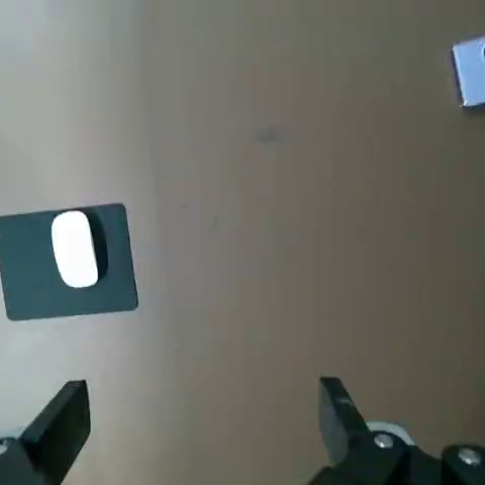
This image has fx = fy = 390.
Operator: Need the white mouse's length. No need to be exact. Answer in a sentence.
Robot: It comes to about 5 inches.
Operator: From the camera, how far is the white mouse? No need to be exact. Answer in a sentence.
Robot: The camera is 23 inches from the white mouse.
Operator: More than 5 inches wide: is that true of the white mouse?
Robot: no
